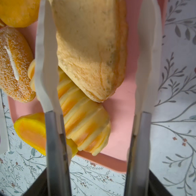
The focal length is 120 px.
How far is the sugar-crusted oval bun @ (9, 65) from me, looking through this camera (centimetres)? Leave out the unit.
16.2
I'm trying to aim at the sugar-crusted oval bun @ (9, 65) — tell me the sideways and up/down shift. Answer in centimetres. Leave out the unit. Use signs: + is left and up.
12.2, 5.0
